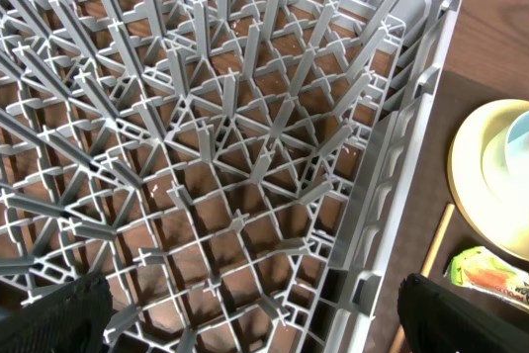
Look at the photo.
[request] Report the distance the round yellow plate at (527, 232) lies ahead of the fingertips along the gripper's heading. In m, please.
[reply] 0.219m
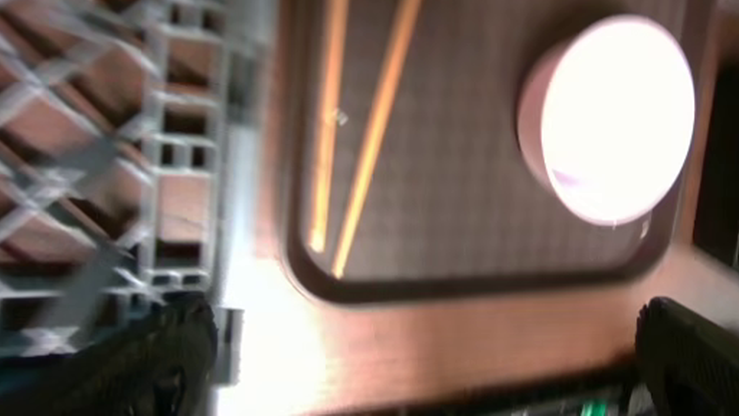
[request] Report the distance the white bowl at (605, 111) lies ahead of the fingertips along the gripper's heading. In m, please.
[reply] 0.244m
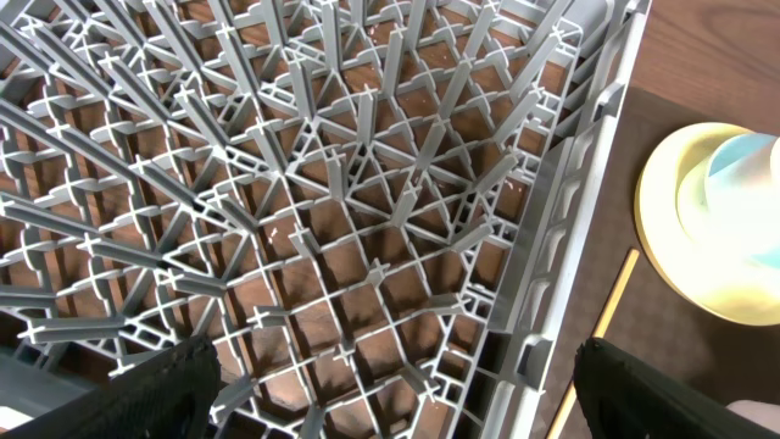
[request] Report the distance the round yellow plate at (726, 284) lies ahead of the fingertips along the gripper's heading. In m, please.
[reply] 0.220m
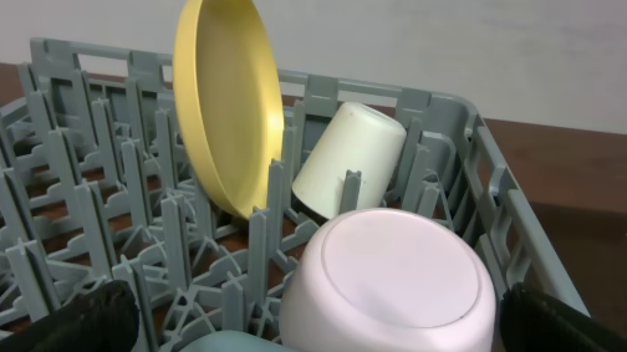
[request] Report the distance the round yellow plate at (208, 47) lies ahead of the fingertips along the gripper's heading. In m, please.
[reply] 0.235m
